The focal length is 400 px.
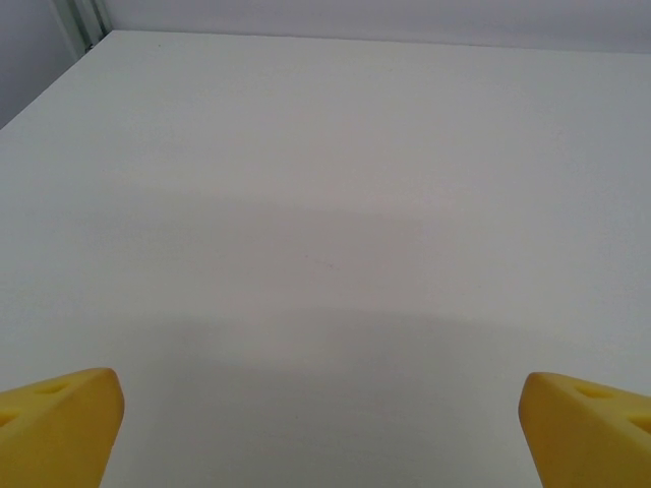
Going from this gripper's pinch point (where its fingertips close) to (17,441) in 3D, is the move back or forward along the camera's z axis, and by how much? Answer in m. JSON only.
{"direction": "back", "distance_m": 0.030}

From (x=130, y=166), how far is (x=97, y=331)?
0.120 metres

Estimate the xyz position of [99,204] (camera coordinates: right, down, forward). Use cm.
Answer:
(-13.0, -2.3, 23.1)

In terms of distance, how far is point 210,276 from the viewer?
199mm

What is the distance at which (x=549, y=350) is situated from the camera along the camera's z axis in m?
0.175

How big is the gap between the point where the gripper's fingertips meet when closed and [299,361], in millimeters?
80

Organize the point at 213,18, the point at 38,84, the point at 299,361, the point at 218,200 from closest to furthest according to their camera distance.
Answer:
the point at 299,361, the point at 218,200, the point at 38,84, the point at 213,18

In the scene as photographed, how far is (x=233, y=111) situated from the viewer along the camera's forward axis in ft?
0.982

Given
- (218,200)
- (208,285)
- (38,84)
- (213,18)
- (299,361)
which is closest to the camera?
(299,361)

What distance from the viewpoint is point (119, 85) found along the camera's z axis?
32.2cm

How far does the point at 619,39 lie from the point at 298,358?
442 mm

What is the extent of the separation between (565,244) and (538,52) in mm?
257

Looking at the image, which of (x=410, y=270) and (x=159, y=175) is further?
(x=159, y=175)

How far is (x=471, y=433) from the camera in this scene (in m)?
0.152

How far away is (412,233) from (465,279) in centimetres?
3.8

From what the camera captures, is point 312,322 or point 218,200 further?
point 218,200

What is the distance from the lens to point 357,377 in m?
0.166

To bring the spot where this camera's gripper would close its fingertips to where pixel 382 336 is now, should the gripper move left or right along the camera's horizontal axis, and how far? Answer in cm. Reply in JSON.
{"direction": "right", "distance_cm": 2.5}

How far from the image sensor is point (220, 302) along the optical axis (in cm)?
18.9

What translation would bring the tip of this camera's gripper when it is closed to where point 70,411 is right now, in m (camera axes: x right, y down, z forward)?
(-0.050, -0.003, -0.018)

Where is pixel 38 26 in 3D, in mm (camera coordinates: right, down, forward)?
(-256, -196, 356)

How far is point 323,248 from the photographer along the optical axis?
0.695ft

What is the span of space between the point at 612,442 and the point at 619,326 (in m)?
0.147

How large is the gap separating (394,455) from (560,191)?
0.191 meters

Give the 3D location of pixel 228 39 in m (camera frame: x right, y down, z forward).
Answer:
(-0.091, -0.200, 0.387)

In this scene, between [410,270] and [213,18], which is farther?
[213,18]

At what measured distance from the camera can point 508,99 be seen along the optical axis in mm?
318
